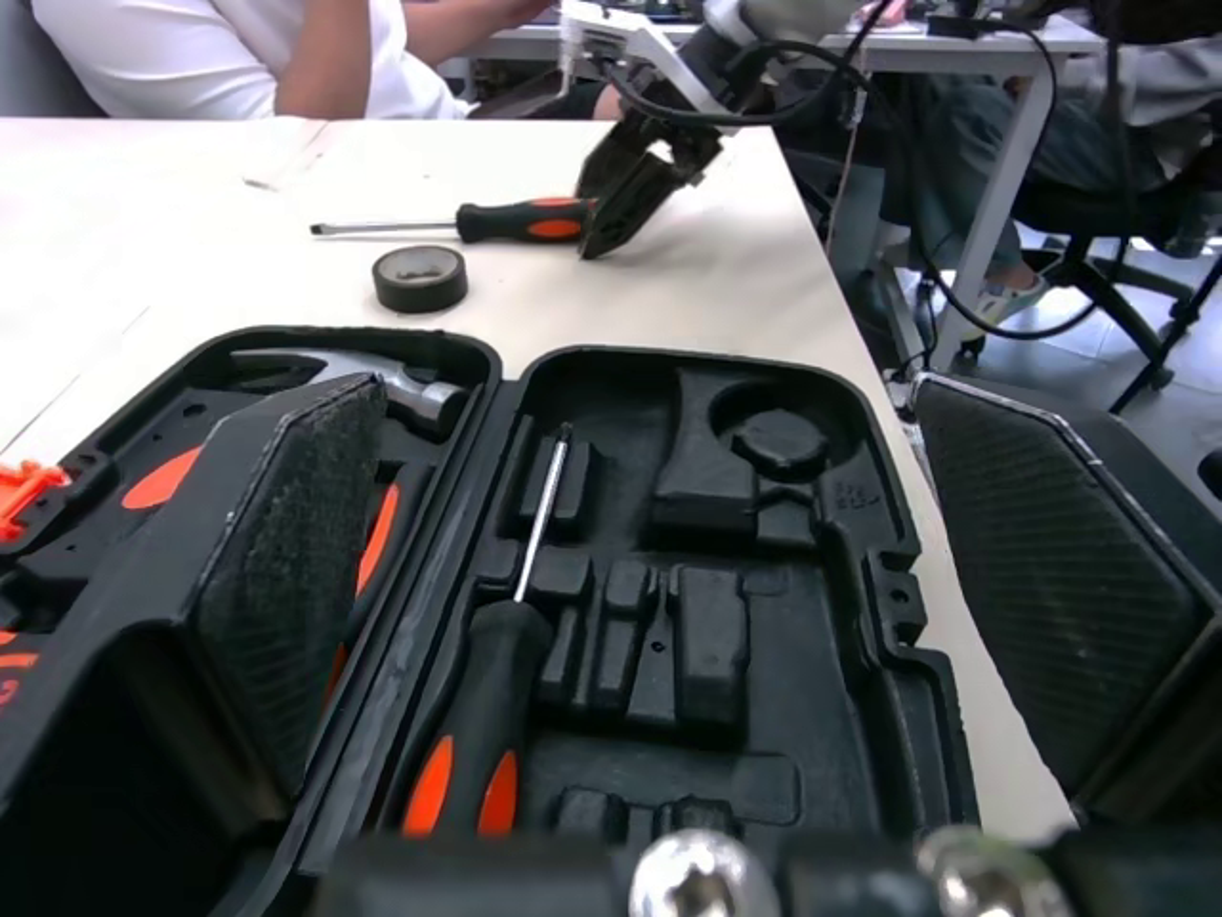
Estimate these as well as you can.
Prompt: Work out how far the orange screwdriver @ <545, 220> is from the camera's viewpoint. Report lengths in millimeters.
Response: 448 millimeters

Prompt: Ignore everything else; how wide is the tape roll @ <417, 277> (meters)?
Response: 0.048 meters

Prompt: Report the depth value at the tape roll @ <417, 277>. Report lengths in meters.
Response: 0.392 meters

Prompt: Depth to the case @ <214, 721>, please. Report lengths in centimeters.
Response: 5.9 centimeters

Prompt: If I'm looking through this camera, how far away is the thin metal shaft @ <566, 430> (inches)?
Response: 11.2 inches

